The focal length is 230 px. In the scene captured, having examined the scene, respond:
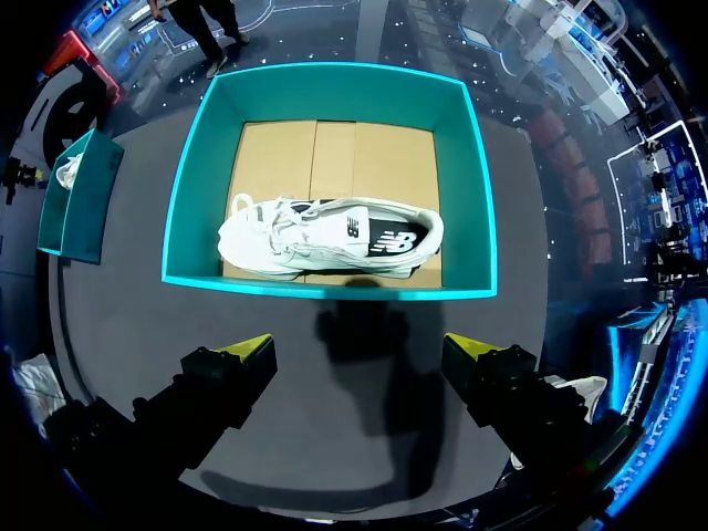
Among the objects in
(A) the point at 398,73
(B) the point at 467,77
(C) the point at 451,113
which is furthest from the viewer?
(B) the point at 467,77

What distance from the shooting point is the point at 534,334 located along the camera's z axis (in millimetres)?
366

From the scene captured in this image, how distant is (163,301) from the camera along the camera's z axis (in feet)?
1.039

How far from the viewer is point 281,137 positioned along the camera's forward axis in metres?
0.356

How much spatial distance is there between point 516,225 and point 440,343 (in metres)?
0.272

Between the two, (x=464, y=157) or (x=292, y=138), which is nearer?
(x=464, y=157)

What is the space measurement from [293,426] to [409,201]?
429mm

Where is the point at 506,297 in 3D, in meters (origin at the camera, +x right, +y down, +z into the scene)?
(0.271, 0.077, 0.367)

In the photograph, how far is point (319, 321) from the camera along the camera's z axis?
338mm

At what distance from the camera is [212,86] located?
222 millimetres

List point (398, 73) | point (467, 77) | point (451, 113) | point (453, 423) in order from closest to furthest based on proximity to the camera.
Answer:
point (398, 73) → point (451, 113) → point (453, 423) → point (467, 77)

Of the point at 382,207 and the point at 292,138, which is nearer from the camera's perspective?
the point at 382,207

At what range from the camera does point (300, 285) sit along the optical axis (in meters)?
0.233

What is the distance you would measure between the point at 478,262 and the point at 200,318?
1.396ft

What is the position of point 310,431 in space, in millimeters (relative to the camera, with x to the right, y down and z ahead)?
(-84, 304, 314)

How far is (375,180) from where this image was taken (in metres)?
0.363

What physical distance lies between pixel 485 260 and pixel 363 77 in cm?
29.0

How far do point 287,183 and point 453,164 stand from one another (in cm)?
25.9

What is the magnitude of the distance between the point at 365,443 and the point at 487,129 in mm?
671

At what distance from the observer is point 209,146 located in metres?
0.259

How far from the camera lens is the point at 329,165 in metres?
0.359

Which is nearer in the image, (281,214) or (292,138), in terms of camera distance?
(281,214)

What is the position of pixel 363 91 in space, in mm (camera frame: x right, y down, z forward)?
(7, -246, 290)
